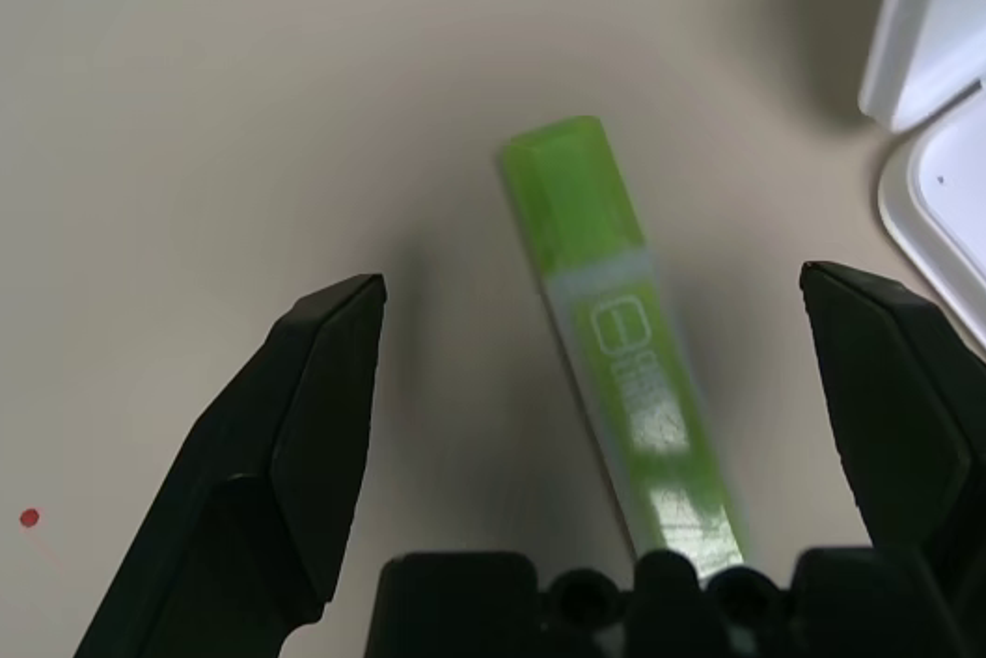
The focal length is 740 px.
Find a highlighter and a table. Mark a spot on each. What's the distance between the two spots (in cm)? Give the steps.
Highlighter: pixel (623, 349), depth: about 15.9 cm
Table: pixel (189, 62), depth: about 18.2 cm
Gap across the image: about 12.5 cm
Depth gap = 18.2 - 15.9 = 2.3 cm
Distance = sqrt(gap across the image^2 + depth gap^2) = sqrt(12.5^2 + 2.3^2) = 12.7 cm
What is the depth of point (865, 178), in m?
0.17
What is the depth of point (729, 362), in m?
0.17
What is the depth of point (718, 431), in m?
0.17
